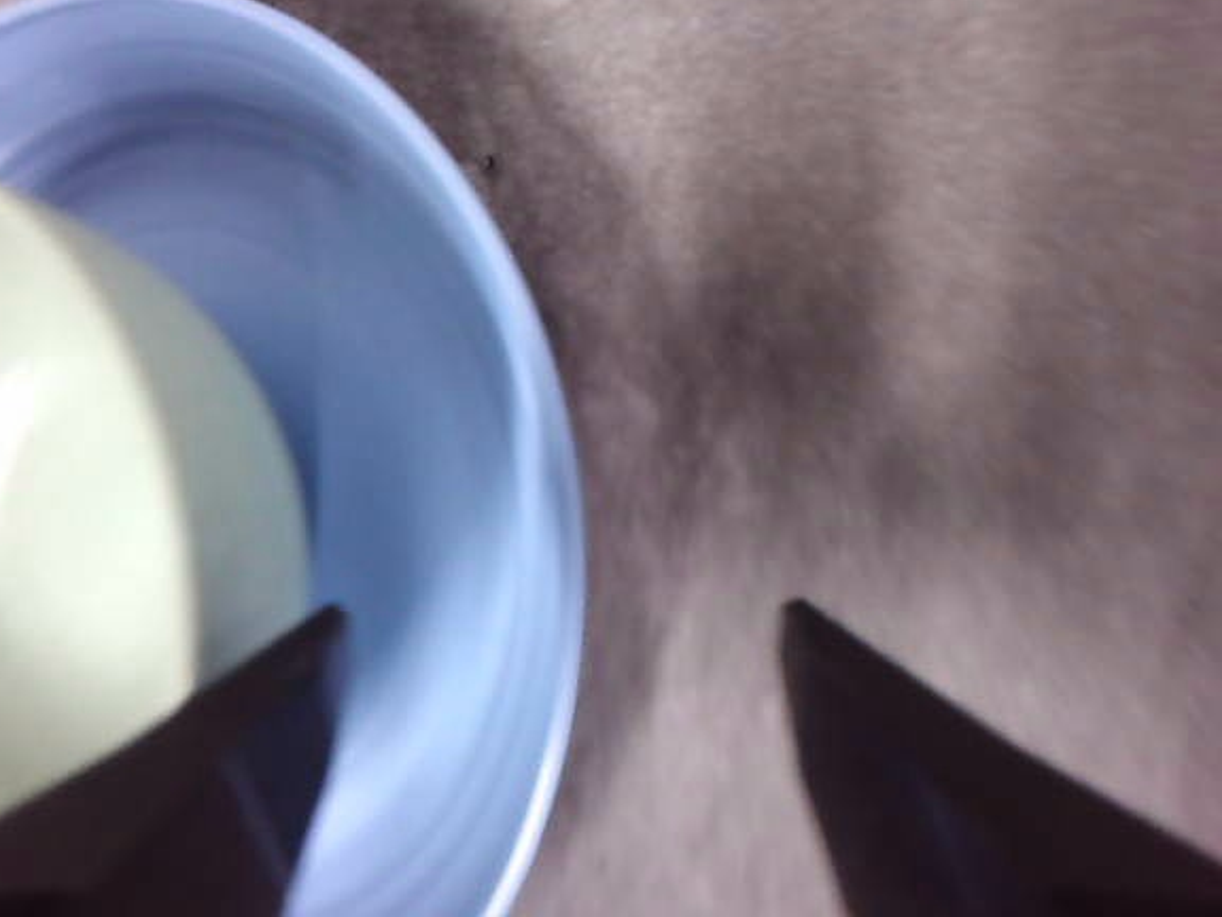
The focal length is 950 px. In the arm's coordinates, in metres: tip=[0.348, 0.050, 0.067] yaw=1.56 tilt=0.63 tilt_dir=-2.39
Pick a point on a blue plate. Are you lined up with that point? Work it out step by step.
Blue plate: pixel (183, 115)
Going straight down, the gripper lands at: (670, 598)
Gap right in the picture ≈ -0.098 m
Gap up in the picture ≈ 0.091 m
Picture right, in the arm's axes = (cos(yaw), sin(yaw)) = (cos(1.56), sin(1.56)) = (0.011, 1.000)
Picture up, in the arm's axes = (-sin(yaw), cos(yaw)) = (-1.000, 0.011)
Move = gap right * picture right + gap up * picture up = -0.098 * (0.011, 1.000) + 0.091 * (-1.000, 0.011) = (-0.092, -0.097) m
Target = tip + move = (0.348, 0.050) + (-0.092, -0.097) = (0.256, -0.047) m
Distance to move = sqrt((-0.092)^2 + (-0.097)^2) = 0.134 m
Lined up (within 0.02 m)? 0.134 >= 0.02, so no
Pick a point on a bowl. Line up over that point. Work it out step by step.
Bowl: pixel (88, 533)
Going straight down, the gripper lands at: (670, 598)
Gap right in the picture ≈ -0.115 m
Gap up in the picture ≈ 0.007 m
Picture right, in the arm's axes = (cos(yaw), sin(yaw)) = (cos(1.56), sin(1.56)) = (0.011, 1.000)
Picture up, in the arm's axes = (-sin(yaw), cos(yaw)) = (-1.000, 0.011)
Move = gap right * picture right + gap up * picture up = -0.115 * (0.011, 1.000) + 0.007 * (-1.000, 0.011) = (-0.008, -0.115) m
Target = tip + move = (0.348, 0.050) + (-0.008, -0.115) = (0.340, -0.065) m
Distance to move = sqrt((-0.008)^2 + (-0.115)^2) = 0.115 m
Already lined up (within 0.02 m)? 0.115 >= 0.02, so no
